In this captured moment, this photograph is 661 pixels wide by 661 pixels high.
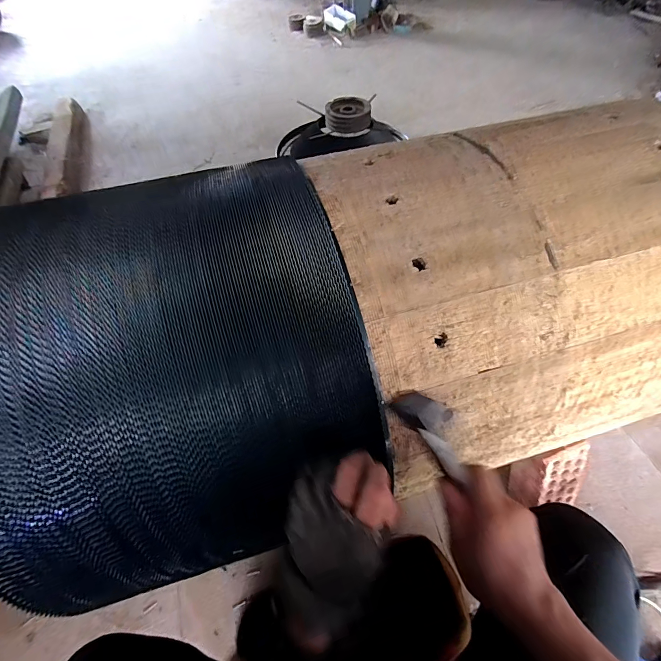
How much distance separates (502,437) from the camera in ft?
1.536

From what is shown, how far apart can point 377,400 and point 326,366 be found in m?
0.066

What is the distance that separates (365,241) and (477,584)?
0.346 metres

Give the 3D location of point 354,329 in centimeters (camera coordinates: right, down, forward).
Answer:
(2.5, -0.1, 37.7)

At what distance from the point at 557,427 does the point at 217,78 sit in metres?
2.647

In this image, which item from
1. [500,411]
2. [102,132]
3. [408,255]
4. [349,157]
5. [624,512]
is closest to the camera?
[408,255]

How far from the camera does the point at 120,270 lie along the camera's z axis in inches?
14.22

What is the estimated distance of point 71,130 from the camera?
68.44 inches

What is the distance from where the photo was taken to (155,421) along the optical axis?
0.342 m

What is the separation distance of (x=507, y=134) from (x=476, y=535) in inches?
20.20

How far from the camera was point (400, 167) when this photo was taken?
0.461 meters

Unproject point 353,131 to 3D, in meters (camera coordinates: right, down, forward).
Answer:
(0.096, -0.836, 1.519)

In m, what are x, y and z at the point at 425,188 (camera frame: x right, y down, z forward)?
(0.114, -0.170, 0.433)

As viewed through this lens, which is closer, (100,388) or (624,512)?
(100,388)

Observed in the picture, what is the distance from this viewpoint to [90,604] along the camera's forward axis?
0.393 meters

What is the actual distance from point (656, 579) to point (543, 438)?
0.357 meters

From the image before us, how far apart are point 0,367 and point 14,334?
1.24 inches

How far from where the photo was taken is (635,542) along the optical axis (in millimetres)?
822

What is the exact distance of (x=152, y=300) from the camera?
353 millimetres

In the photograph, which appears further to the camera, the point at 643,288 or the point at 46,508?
the point at 643,288

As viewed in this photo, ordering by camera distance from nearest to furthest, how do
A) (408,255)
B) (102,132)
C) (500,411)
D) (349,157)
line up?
(408,255) → (500,411) → (349,157) → (102,132)

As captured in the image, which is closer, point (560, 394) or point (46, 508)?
point (46, 508)

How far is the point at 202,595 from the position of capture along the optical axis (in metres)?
0.766
